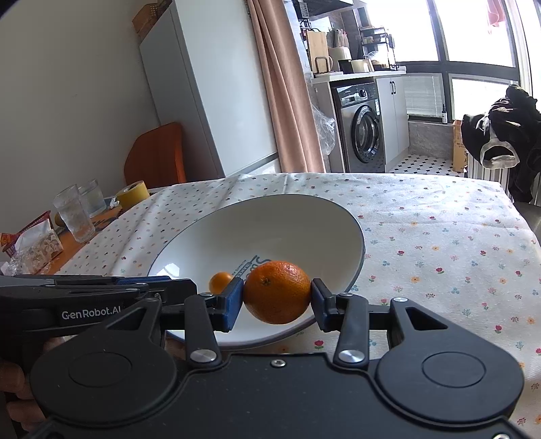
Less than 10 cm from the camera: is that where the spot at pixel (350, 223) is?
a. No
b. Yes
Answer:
a. No
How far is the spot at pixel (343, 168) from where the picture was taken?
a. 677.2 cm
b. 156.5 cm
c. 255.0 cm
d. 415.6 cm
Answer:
b. 156.5 cm
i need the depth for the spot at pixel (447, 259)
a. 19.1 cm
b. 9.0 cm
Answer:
a. 19.1 cm
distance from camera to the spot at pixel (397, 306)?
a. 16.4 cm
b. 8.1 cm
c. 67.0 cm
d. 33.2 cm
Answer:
b. 8.1 cm
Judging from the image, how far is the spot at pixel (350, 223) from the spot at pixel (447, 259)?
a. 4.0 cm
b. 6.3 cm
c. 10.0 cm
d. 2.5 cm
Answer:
c. 10.0 cm
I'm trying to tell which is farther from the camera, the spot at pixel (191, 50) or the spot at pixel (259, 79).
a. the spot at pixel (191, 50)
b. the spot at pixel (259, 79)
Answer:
b. the spot at pixel (259, 79)
